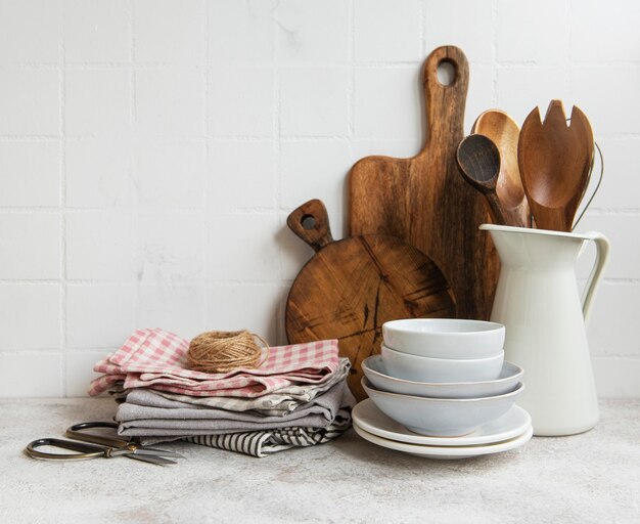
How long is the small white bowl at (441,388), as best you can tell, in meters?
=> 0.19 m
Estimate the physical length of the white ceramic pitcher from the picture. Use meters.
=> 0.29 m
Tell me how far into the scene the grey folded cloth at (228,419) sits, measured from the camera. Use meters.
=> 1.30 m
In the real world which is larger: the grey folded cloth at (228,419) or the white plate at (446,450)?
=> The grey folded cloth
